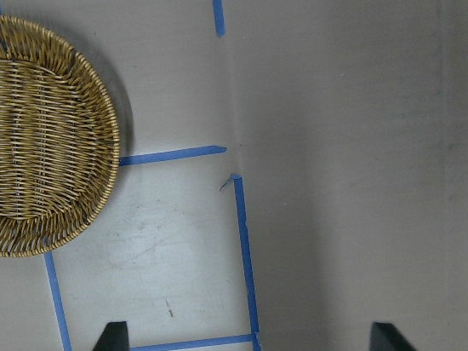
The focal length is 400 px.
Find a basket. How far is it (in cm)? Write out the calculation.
Location: (10, 77)
Edge pixels: (26, 21), (26, 256)
Apparent size = 256 - 21 = 235 px
True size ≈ 24.3 cm
Distance from the camera = focal length · true size / apparent size = 400 · 24.3 / 235 = 41.4 cm
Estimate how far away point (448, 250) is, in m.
0.47
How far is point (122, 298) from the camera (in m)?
0.49
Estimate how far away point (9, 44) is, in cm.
42.0
